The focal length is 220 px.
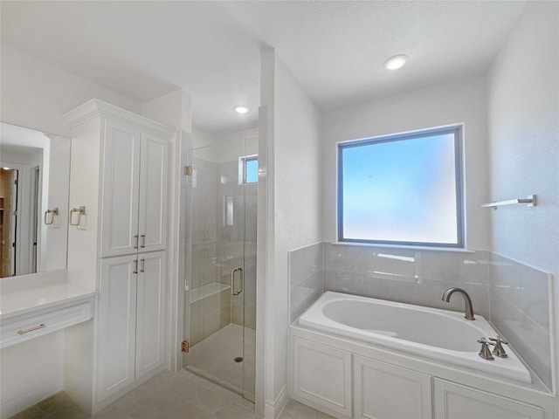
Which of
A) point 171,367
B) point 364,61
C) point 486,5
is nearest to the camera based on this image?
point 486,5

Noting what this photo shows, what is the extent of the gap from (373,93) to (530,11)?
1.11 metres

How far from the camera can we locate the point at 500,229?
168 centimetres

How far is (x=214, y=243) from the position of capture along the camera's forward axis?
2.18m

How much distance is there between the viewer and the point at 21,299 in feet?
4.90

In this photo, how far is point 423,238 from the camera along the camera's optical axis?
2258 millimetres

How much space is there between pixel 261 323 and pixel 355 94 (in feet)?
7.48

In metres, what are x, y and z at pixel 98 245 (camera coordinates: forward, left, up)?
(1.68, 1.36, -0.27)

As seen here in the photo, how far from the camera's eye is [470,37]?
1.54 metres

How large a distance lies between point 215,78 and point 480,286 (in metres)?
2.96

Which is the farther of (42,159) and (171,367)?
(171,367)

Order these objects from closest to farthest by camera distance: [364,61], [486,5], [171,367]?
[486,5] → [364,61] → [171,367]

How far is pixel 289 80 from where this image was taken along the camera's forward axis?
191 centimetres

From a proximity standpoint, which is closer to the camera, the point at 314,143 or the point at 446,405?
the point at 446,405

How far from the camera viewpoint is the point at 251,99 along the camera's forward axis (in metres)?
2.40

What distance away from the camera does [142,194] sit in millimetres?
1977

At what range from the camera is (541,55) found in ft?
3.86

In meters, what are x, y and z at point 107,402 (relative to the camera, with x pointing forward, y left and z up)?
(1.70, 1.30, -1.46)

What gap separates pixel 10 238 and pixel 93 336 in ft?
3.11

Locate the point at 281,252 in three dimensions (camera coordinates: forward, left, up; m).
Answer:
(1.73, -0.02, -0.33)

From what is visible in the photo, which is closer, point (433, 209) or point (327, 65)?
point (327, 65)

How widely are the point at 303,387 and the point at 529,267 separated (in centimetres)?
169

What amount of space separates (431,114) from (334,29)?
131 centimetres
